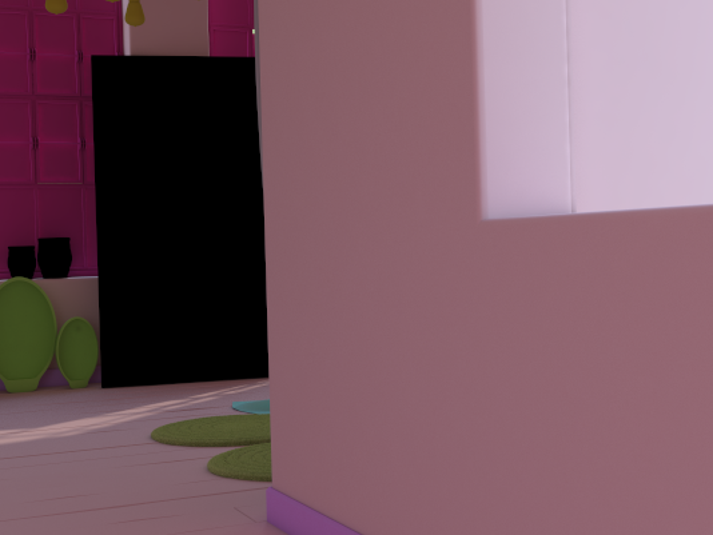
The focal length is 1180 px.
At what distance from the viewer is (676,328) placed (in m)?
1.91

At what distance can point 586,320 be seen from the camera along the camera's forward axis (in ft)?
7.05

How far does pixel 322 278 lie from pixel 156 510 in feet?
3.99

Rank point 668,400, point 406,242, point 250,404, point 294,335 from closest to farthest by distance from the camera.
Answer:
1. point 668,400
2. point 406,242
3. point 294,335
4. point 250,404

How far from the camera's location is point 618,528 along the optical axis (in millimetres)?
2081

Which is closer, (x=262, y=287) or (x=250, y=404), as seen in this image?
(x=250, y=404)

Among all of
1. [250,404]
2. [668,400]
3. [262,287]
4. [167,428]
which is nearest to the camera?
[668,400]

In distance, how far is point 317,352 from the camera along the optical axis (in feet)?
11.2

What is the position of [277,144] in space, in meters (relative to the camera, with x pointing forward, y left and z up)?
(3.66, 0.24, 0.38)

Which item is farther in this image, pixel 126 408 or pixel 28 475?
pixel 126 408

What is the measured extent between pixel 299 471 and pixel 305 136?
3.28 feet

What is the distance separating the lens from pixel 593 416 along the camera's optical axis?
2139 millimetres

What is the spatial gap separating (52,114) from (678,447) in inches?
271

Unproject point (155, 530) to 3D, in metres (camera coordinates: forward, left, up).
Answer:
(3.77, 0.63, -0.82)

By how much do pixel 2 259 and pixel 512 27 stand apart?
20.2ft

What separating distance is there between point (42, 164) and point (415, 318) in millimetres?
5854

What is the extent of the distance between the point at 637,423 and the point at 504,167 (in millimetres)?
722

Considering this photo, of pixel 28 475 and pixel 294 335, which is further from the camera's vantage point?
pixel 28 475

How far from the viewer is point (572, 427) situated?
2207 millimetres

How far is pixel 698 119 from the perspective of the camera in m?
2.83

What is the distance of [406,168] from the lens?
9.27ft

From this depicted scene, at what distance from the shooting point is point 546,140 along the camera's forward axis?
101 inches

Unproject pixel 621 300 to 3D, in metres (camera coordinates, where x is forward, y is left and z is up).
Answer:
(2.05, -0.46, -0.06)
